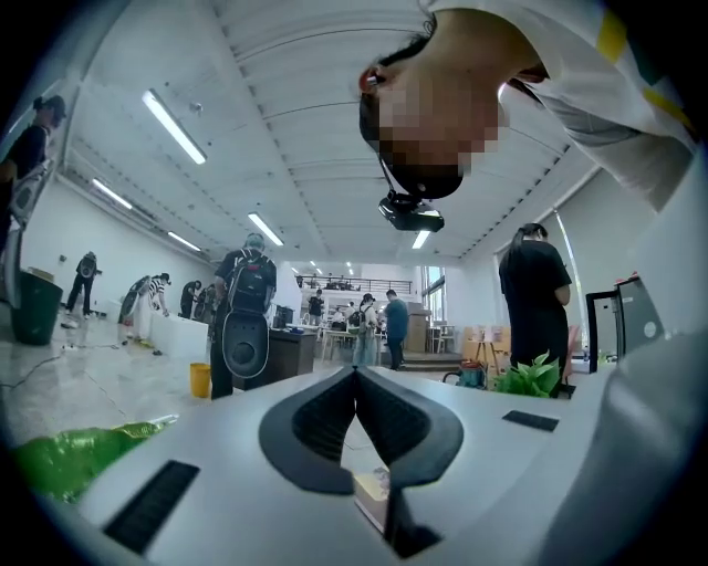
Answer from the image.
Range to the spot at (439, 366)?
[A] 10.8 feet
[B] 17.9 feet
A

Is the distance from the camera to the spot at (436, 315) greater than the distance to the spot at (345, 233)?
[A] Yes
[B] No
A

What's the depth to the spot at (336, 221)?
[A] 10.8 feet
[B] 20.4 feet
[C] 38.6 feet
A

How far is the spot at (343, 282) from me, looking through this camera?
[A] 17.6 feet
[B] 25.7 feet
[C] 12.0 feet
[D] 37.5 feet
A

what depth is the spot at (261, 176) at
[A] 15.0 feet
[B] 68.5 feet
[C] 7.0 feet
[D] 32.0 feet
C

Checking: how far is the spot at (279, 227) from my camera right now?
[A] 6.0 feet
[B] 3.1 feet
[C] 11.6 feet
C

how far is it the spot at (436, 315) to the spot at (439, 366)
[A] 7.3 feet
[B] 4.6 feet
A

